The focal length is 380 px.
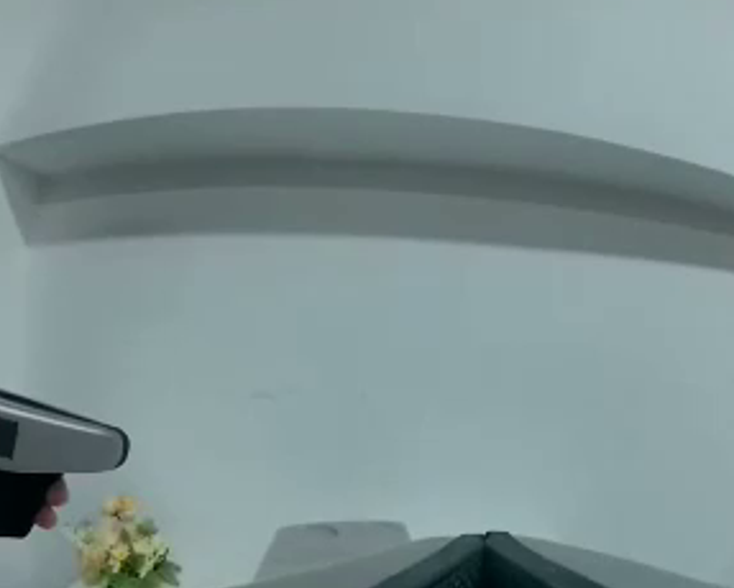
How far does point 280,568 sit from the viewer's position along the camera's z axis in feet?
1.336

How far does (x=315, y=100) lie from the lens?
0.594 m

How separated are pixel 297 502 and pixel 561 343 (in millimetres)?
553

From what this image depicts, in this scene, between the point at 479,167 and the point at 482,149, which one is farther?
the point at 479,167

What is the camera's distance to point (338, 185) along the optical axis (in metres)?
0.732

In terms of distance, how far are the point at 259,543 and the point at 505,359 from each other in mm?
549

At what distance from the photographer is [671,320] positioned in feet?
2.071

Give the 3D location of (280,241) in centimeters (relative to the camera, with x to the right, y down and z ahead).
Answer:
(-15.6, -9.4, 71.8)

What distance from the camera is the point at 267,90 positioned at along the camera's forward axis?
1.983 feet

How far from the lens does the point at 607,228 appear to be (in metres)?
0.681

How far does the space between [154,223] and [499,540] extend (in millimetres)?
820

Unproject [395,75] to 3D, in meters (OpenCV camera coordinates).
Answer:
(0.030, -0.351, 0.597)

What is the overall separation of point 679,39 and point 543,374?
2.686 feet

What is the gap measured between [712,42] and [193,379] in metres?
1.330

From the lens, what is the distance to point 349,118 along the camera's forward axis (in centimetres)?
61.3

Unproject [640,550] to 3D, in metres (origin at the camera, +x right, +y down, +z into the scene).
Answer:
(0.524, 0.520, 0.537)

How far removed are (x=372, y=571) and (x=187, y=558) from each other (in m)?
0.752

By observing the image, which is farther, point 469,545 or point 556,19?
point 556,19

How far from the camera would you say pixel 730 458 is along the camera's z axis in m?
0.552

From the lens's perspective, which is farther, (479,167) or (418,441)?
(479,167)

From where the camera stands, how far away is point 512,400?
62.8cm
